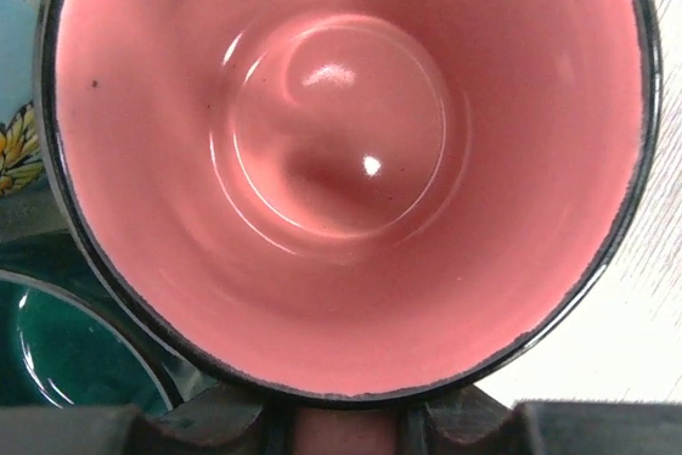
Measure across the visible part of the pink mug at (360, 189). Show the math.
Actual size ~ 8.5 cm
Endpoints: (55, 189), (642, 189)
Size in the image = 642 - 55 = 587 px
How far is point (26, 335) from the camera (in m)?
0.191
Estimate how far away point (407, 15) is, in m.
0.116
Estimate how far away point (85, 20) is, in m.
0.075
